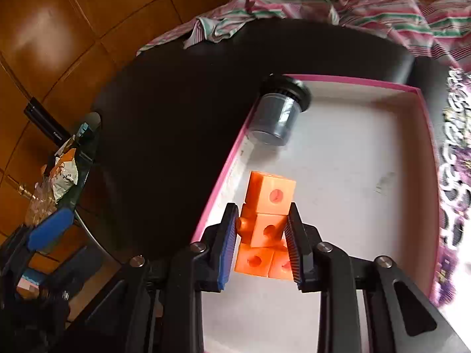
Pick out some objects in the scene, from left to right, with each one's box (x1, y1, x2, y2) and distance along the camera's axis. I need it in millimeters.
white pink tray: [193, 75, 439, 353]; 181 mm
clear plastic jar: [249, 93, 301, 146]; 186 mm

